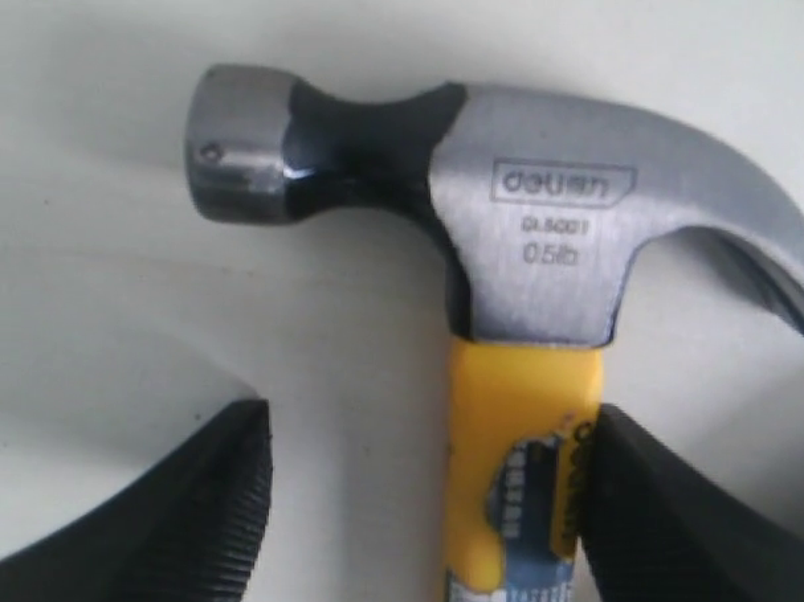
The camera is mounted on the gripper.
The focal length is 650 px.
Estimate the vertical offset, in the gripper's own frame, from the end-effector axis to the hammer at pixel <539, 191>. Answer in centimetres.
5 up
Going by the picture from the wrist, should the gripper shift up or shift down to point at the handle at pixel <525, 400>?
up
